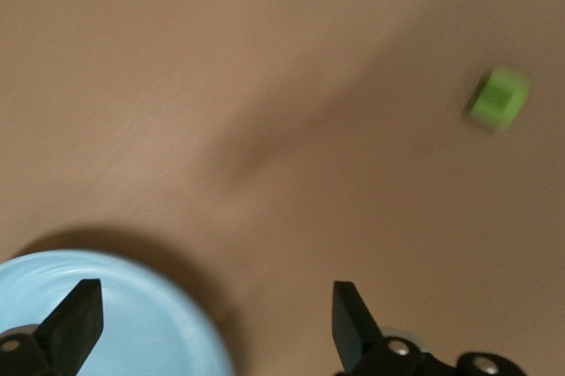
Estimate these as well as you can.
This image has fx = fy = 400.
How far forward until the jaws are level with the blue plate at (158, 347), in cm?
10.2 centimetres
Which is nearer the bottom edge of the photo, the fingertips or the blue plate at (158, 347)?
the blue plate at (158, 347)
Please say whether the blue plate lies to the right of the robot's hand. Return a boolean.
false
